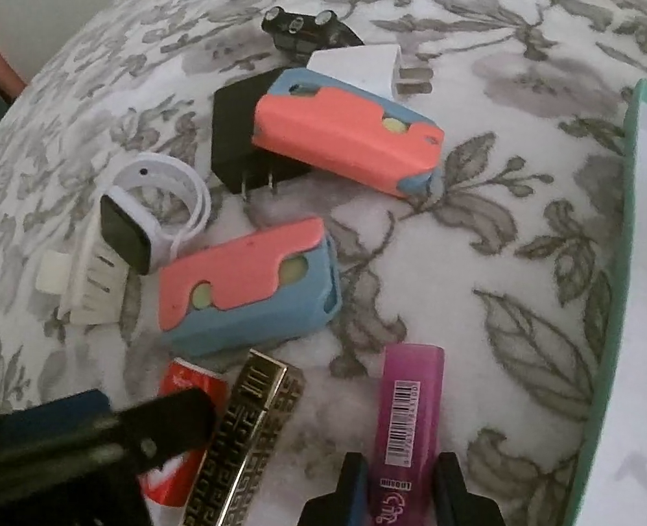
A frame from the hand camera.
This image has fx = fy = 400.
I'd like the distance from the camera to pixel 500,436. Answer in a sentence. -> I'd say 10.9 centimetres.
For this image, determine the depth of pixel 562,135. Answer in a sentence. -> Its depth is about 15.3 centimetres.
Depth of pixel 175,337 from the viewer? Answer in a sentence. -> Pixel 175,337 sits about 14.0 centimetres away.
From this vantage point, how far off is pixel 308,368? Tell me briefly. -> 13.8 centimetres from the camera.
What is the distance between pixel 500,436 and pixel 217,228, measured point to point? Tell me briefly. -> Somewhere around 14.5 centimetres.
